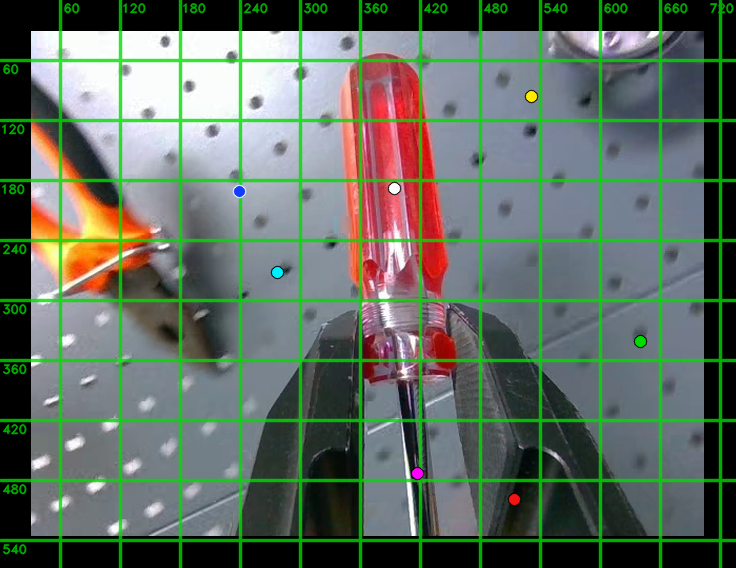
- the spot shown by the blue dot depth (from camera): 0.21 m
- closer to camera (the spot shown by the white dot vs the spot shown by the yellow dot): The spot shown by the white dot
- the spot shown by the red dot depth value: 0.06 m
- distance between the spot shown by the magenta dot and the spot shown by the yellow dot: 0.17 m
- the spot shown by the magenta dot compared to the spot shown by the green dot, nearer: The spot shown by the magenta dot
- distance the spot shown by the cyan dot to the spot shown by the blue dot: 0.04 m
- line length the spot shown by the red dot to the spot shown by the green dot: 0.16 m
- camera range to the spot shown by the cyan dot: 0.21 m
